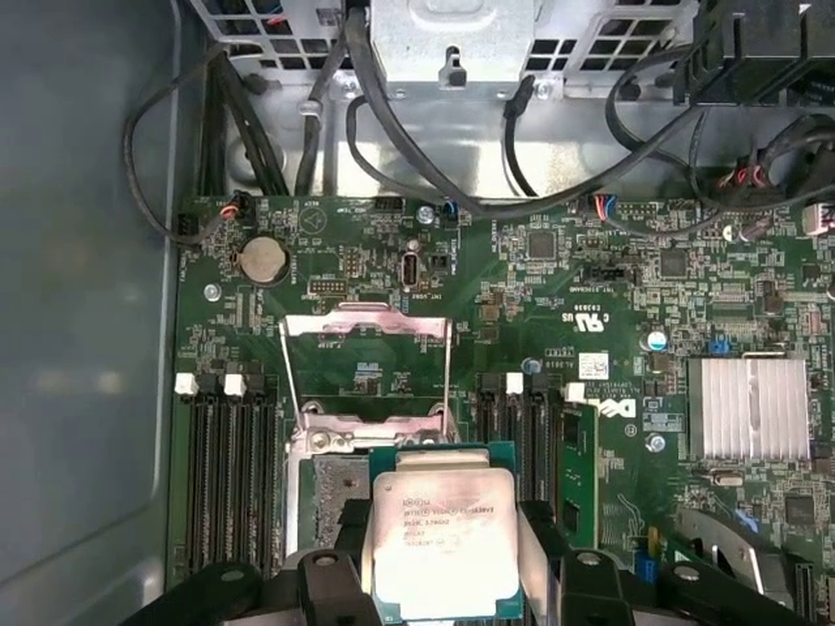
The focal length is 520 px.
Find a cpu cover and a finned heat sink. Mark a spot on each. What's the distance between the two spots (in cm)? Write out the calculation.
Cpu cover: pixel (367, 356), depth ≈ 22.8 cm
Finned heat sink: pixel (746, 408), depth ≈ 21.3 cm
Difference in the image plane ≈ 16.0 cm
Depth difference = 22.8 - 21.3 = 1.5 cm
Distance = √(difference in the image plane² + depth difference²) = √(16.0² + 1.5²) = 16.1 cm
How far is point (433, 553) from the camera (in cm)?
15.2
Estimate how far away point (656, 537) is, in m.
0.209
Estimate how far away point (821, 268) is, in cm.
22.6
